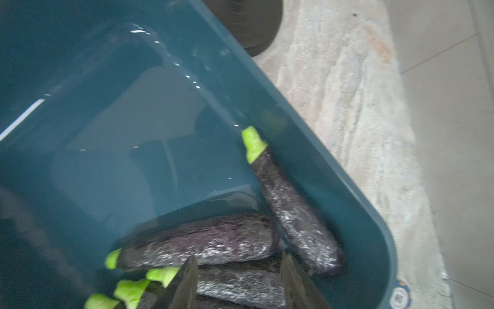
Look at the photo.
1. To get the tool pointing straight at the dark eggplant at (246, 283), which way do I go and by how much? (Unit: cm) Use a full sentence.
Aiming the tool tip at the dark eggplant at (246, 283) without moving forward requires 0.5 centimeters right and 7.8 centimeters down.
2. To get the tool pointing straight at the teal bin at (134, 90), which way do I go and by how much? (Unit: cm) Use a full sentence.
Aiming the tool tip at the teal bin without moving forward requires 11.3 centimeters left and 7.0 centimeters up.
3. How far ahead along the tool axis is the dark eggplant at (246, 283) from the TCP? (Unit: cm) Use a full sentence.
Measured along the approach axis, the fingertips are short of the dark eggplant at (246, 283) by 3.6 centimeters.
